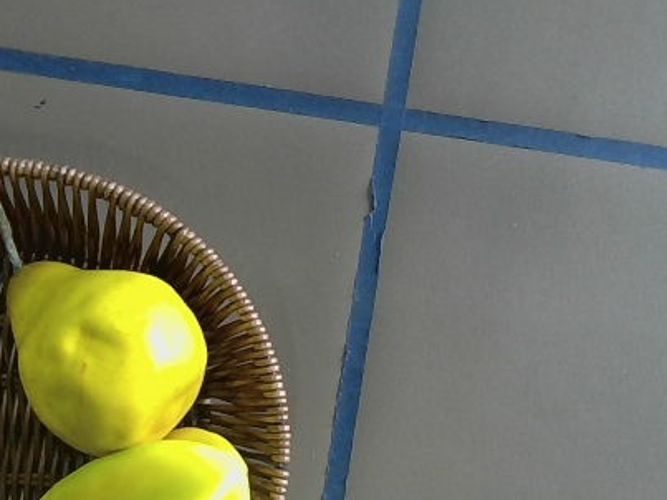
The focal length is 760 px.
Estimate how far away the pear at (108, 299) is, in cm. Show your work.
True span ≈ 6.4 cm
Opposite edges: (11, 321), (173, 286)
Span in the image = √((173 − 11)² + (321 − 286)²) = 166 px
Distance = focal length × true span / span in the image = 760 × 6.4 / 166 = 29.3 cm
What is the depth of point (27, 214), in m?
0.32
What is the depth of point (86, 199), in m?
0.31
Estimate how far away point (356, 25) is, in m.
0.35
